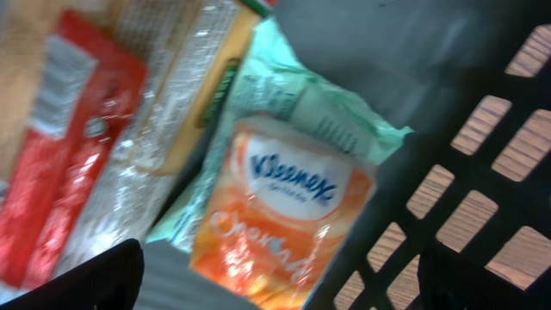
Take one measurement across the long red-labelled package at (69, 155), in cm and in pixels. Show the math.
Real size ≈ 3.0 cm
Edge pixels: (23, 143), (104, 165)
Size in pixels = √((104 − 23)² + (165 − 143)²) = 84 px
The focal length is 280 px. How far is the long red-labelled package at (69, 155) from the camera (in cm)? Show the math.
Distance = focal length × real size ÷ size in pixels = 280 × 3.0 ÷ 84 = 10.0 cm
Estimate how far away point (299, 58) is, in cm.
12.7
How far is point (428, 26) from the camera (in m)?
0.122
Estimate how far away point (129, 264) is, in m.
0.087
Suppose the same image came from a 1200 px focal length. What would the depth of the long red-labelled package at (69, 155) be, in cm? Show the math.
Distance = focal length × real size ÷ size in pixels = 1200 × 3.0 ÷ 84 = 42.9 cm
